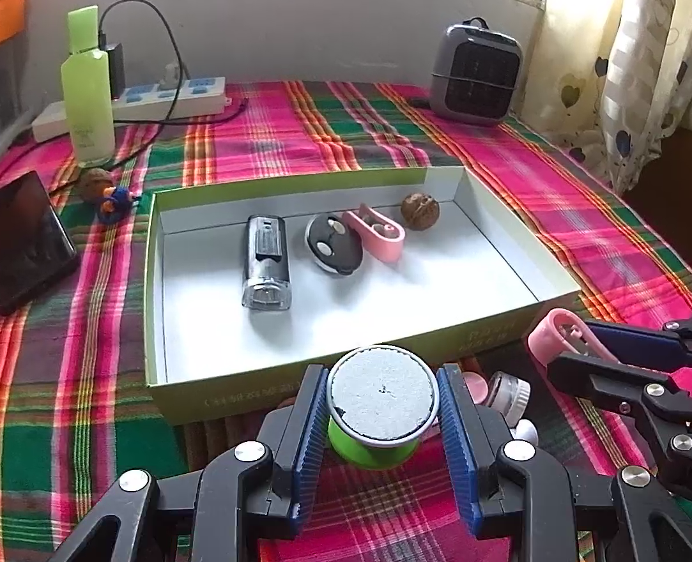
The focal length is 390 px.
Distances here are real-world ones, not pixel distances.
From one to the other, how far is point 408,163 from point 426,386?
0.978 feet

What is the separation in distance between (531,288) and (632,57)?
54.1 centimetres

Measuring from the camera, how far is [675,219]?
2.587 feet

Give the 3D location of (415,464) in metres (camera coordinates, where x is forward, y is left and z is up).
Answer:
(0.167, -0.031, -0.085)

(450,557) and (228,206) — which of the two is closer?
(450,557)

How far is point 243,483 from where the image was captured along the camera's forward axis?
7.1cm

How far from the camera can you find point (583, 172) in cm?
43.7

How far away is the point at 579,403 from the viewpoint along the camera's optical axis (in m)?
0.194

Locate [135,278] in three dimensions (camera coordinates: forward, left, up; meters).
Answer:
(0.226, 0.135, 0.001)

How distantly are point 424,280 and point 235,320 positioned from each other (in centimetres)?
12.1

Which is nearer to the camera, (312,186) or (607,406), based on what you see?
(607,406)

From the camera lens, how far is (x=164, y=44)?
0.483 metres

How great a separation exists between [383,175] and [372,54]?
44.3cm

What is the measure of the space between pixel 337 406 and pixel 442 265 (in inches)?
6.91

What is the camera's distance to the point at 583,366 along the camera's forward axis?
0.428ft

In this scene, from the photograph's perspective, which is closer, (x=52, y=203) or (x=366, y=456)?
(x=366, y=456)

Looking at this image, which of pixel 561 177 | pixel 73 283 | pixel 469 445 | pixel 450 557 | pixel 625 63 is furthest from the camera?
pixel 625 63

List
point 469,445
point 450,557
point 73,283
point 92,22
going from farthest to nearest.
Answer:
point 92,22 > point 73,283 > point 450,557 > point 469,445

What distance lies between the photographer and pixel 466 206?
31.0 centimetres

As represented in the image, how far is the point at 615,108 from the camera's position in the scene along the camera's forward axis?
1.671 ft

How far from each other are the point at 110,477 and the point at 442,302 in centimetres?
21.1

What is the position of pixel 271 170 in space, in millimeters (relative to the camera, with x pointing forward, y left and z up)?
(327, 66, 95)

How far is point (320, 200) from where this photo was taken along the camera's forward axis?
0.281m
